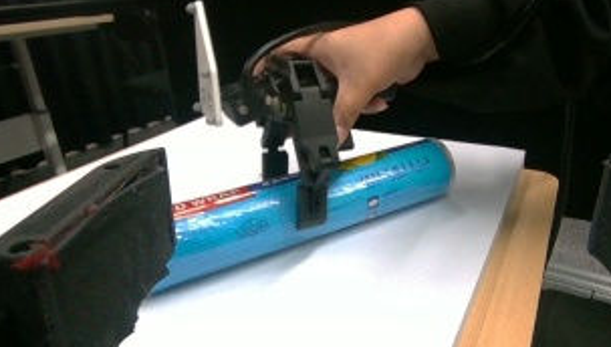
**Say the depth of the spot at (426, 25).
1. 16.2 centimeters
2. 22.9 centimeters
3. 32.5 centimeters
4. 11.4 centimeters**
3

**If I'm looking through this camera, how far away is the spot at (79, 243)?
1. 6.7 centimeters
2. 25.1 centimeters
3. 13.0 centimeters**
1

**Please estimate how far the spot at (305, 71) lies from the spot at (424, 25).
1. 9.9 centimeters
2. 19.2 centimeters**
1

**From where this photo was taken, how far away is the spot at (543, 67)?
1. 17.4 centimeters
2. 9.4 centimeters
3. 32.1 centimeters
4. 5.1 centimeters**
3

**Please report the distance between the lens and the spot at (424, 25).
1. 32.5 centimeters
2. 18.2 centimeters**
1

